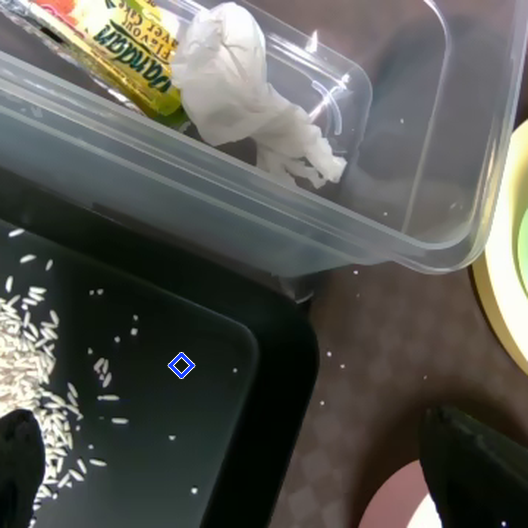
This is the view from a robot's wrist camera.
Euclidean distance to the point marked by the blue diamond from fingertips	113 millimetres
